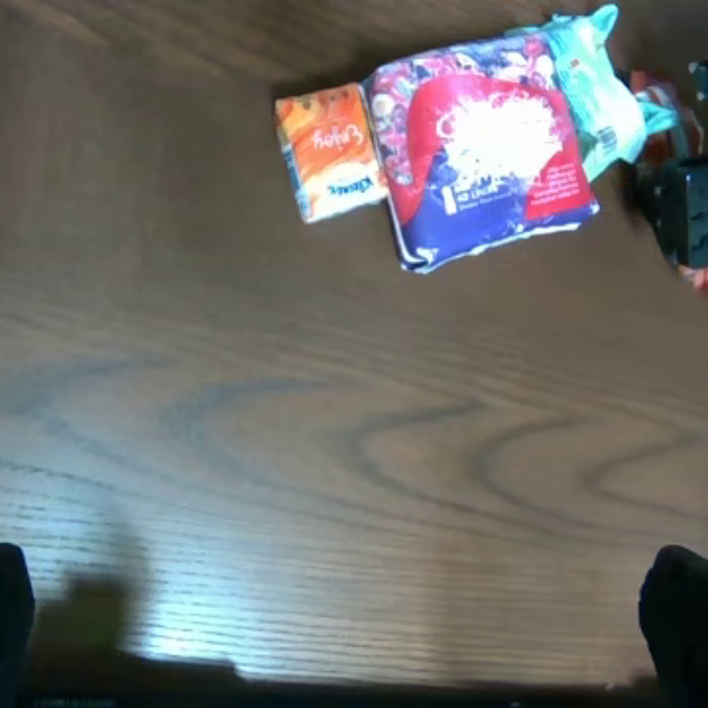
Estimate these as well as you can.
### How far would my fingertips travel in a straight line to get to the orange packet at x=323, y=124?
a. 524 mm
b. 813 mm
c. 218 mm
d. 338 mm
d.

